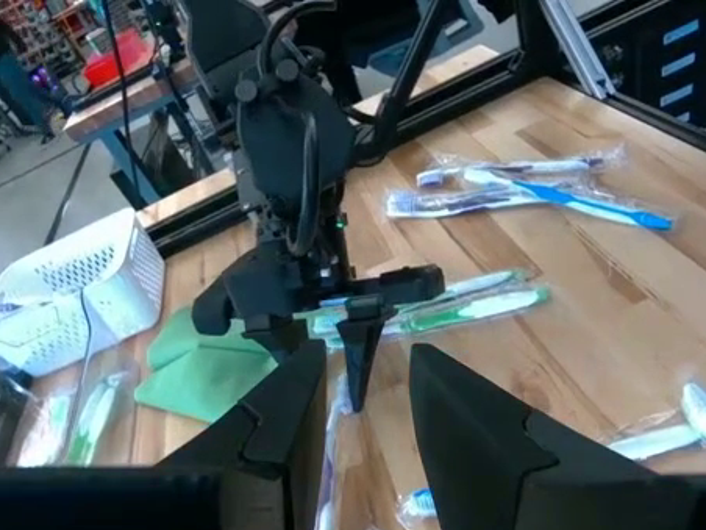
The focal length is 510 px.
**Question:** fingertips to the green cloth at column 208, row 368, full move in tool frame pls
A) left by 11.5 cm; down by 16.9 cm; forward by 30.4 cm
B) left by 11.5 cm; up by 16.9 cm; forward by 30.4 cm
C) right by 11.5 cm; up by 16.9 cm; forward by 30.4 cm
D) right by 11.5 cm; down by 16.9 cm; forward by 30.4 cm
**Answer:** A

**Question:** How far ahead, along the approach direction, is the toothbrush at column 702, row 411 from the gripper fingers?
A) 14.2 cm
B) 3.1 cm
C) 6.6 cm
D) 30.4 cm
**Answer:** A

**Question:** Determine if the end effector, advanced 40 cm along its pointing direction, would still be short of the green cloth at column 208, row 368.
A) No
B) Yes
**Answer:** A

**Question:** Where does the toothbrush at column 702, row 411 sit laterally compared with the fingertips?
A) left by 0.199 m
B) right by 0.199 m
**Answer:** B

